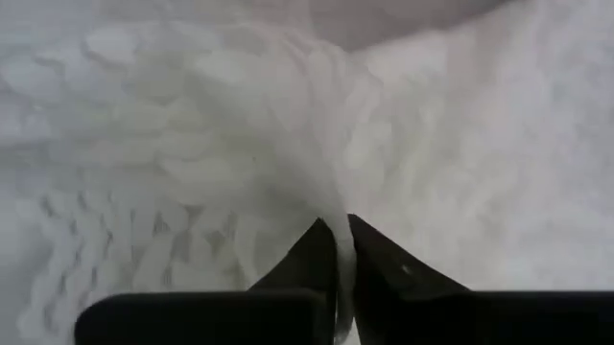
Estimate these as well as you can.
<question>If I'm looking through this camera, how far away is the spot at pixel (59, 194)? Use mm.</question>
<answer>120</answer>
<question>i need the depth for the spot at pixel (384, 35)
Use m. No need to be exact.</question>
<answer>0.19</answer>
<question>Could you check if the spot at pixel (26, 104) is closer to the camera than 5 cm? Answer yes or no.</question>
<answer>No</answer>
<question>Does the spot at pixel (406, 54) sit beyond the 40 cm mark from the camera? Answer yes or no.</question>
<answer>No</answer>
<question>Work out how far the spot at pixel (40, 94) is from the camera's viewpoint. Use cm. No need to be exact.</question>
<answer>11</answer>
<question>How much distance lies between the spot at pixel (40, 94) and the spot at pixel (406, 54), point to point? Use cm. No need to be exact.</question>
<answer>19</answer>
